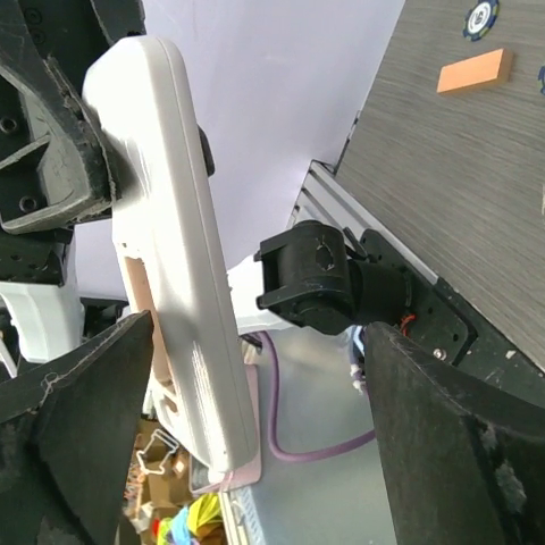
I'm curious how long the white plastic battery cover seen at <137, 97> is.
Options: 258 millimetres | 180 millimetres | 370 millimetres | 126 millimetres
Answer: 126 millimetres
How far does the camera sit from the white plastic battery cover seen at <137, 97>?
Options: 196 millimetres | 124 millimetres
Answer: 124 millimetres
